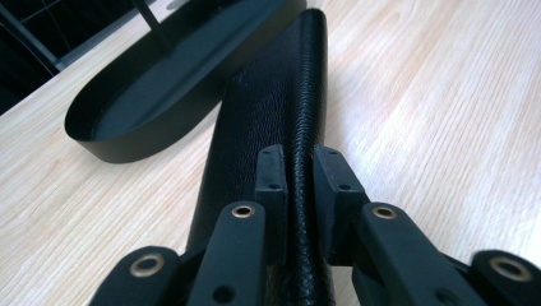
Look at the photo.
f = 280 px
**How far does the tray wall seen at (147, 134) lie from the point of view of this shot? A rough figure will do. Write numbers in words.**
twenty-two centimetres

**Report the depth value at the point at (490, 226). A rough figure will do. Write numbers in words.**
twelve centimetres

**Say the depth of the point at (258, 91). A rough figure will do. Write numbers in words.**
nineteen centimetres

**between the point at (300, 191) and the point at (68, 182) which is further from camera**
the point at (68, 182)

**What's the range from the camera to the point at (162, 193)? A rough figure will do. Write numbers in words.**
twenty centimetres

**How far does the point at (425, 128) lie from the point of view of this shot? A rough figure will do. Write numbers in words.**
seventeen centimetres

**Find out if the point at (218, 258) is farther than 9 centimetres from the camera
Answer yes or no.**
no

